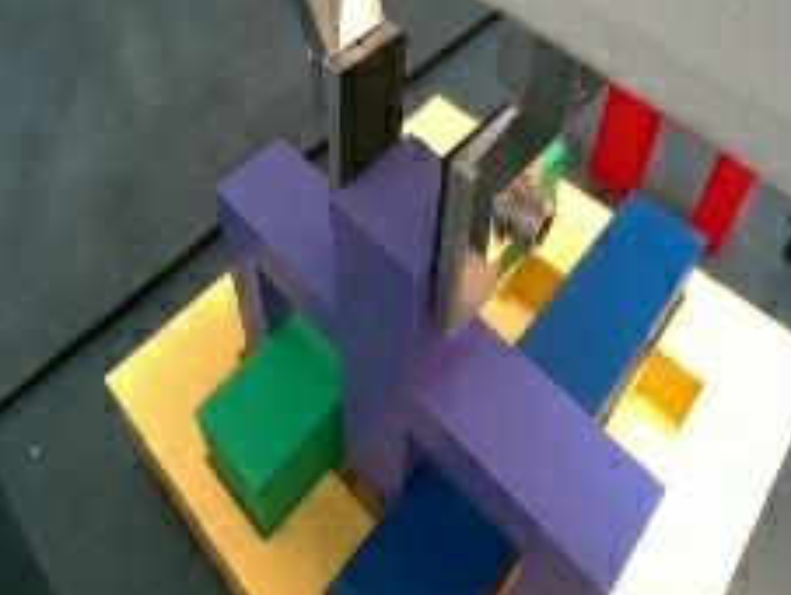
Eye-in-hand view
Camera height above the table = 0.246 m
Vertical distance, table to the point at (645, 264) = 0.081 m
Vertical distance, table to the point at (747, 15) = 0.220 m
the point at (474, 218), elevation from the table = 0.169 m
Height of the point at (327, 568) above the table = 0.053 m
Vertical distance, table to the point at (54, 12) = 0.100 m
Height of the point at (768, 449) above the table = 0.054 m
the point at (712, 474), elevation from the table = 0.054 m
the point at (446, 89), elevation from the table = 0.000 m
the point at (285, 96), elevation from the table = 0.035 m
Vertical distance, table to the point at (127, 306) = 0.000 m
